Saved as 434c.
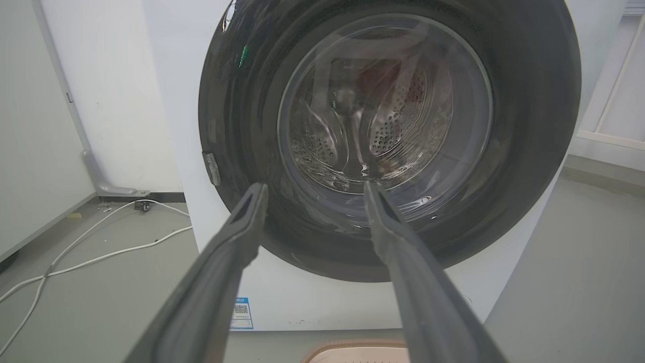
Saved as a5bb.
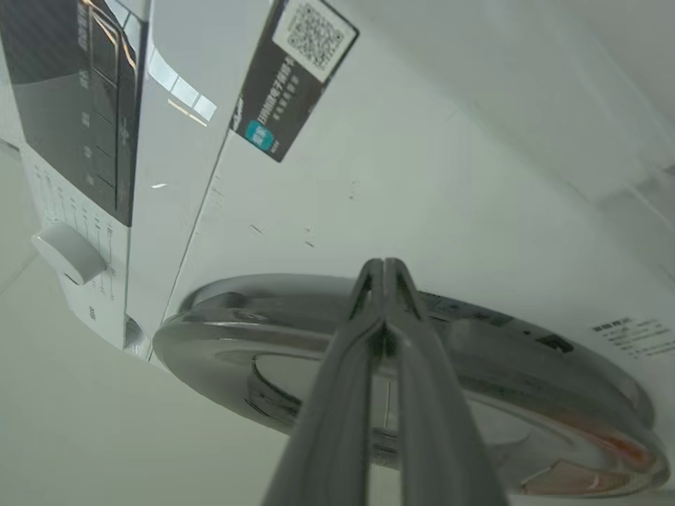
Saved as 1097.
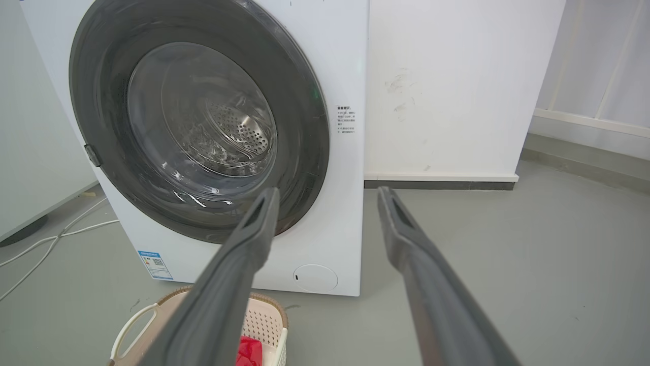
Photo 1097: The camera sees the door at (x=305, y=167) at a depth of 44.1 cm.
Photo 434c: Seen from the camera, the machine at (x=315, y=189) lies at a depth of 41.5 cm.
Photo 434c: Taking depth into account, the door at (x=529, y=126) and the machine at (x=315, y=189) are 31.3 cm apart.
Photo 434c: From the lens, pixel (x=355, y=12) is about 27.7 cm away.
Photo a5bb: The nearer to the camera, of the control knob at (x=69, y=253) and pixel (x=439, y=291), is pixel (x=439, y=291).
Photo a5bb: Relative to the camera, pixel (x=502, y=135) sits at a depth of 12.3 cm.
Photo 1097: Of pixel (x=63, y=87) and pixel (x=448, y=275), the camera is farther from pixel (x=63, y=87).
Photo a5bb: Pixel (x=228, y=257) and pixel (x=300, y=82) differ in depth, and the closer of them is pixel (x=300, y=82).
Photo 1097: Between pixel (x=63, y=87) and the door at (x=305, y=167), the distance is 49.1 cm.
